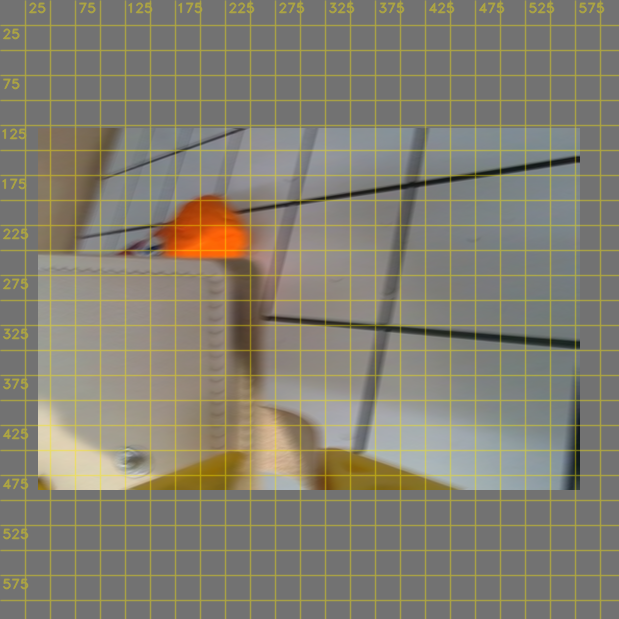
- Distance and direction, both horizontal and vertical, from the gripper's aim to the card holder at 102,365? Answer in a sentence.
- Move the gripper 1.7 in left and 1.0 in up.
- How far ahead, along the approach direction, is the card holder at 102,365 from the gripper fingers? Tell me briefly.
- 0.3 in forward.
